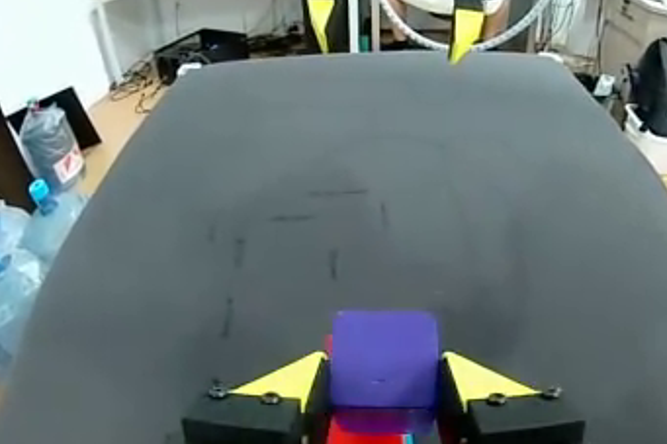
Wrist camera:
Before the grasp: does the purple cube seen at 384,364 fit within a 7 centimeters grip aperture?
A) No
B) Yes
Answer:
B
